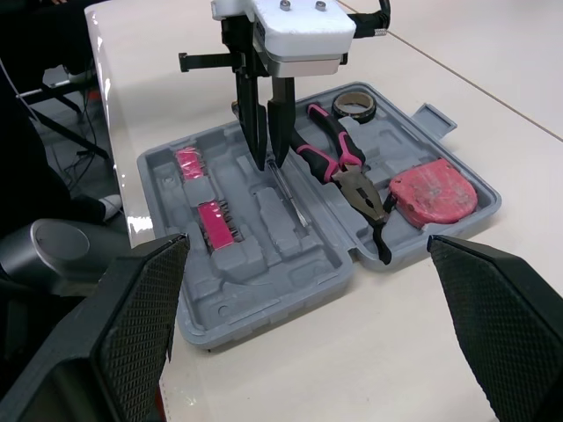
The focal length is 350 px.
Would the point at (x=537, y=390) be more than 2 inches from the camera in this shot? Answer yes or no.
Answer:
Yes.
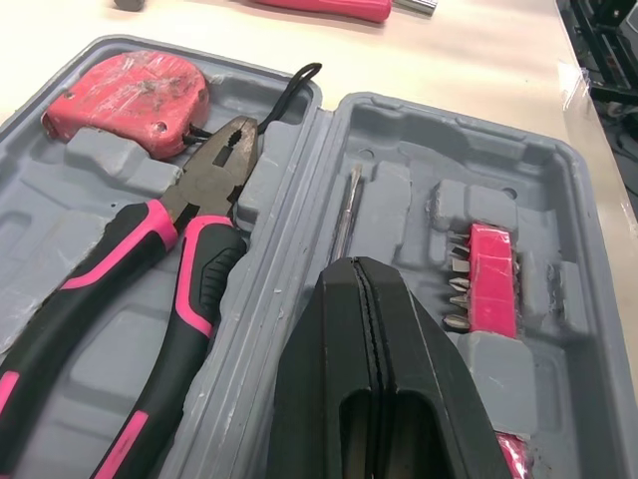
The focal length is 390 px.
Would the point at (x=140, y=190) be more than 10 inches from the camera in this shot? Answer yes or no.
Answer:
No.
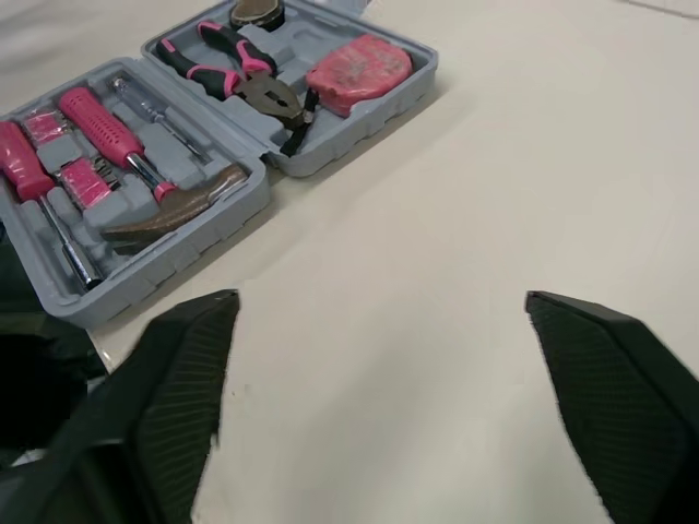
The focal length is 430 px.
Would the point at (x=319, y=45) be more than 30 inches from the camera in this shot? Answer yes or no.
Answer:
No.
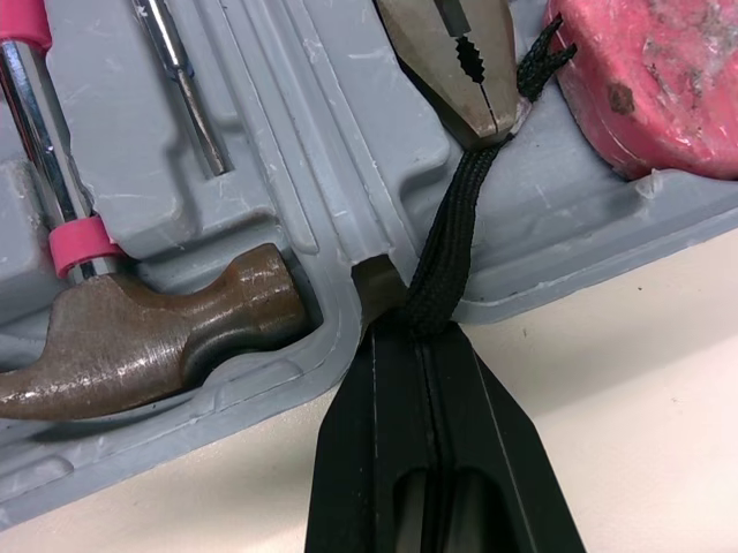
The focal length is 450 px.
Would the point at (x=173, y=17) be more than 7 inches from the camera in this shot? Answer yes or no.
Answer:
No.
